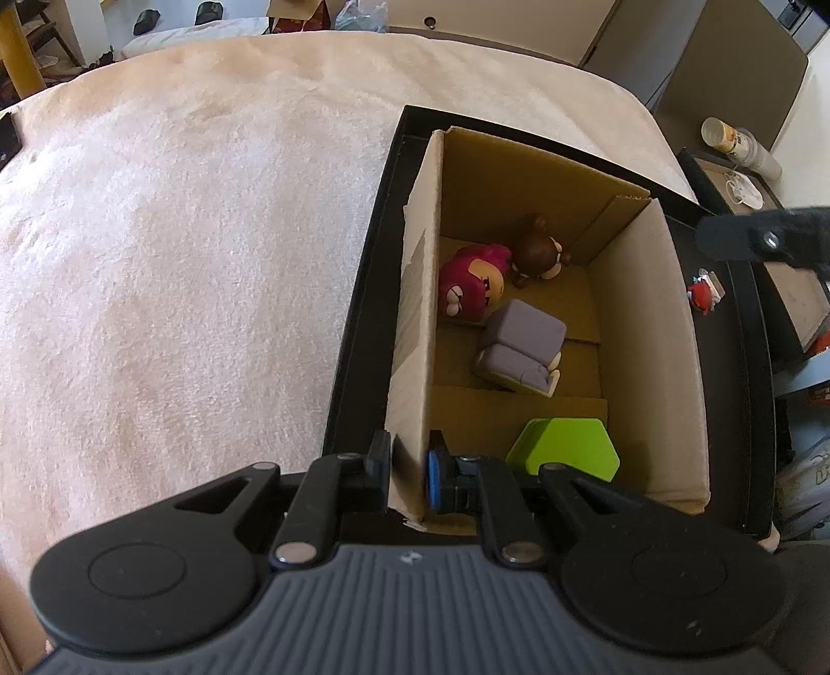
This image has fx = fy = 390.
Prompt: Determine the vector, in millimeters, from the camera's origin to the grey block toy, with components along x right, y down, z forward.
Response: [59, -2, 205]

